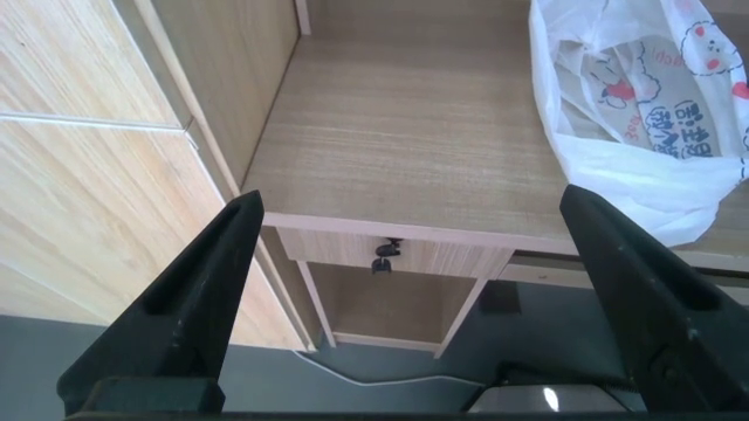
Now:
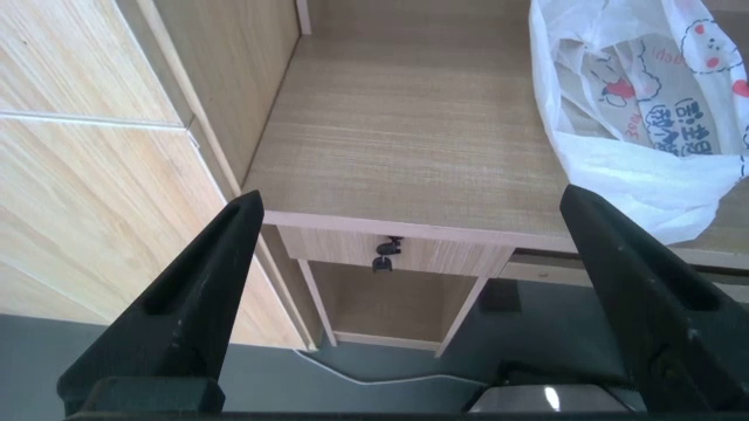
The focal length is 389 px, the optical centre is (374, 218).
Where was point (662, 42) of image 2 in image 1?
[662, 44]
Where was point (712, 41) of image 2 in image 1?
[712, 43]
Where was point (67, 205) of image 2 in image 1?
[65, 206]
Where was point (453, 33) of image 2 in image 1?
[453, 34]
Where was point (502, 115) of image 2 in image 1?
[502, 116]
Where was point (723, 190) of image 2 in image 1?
[723, 192]
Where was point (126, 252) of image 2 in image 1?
[125, 253]
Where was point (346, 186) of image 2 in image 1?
[346, 188]
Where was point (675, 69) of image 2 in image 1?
[675, 71]
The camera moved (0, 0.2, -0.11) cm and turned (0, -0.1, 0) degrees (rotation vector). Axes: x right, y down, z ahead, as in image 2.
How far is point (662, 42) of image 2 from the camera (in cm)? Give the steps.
In image 1: (662, 44)
Lens distortion: small
Without the rotation = (662, 44) rotated by (0, 0.1, 0) degrees = (663, 44)
Parallax in y = 44 - 42 = 2 px, too small to triangulate
Depth: about 49.7 cm
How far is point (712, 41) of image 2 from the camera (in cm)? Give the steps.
In image 1: (712, 43)
Lens distortion: small
Without the rotation = (712, 43) rotated by (0, 0.1, 0) degrees = (713, 43)
Parallax in y = 43 - 41 = 2 px, too small to triangulate
Depth: about 44.9 cm
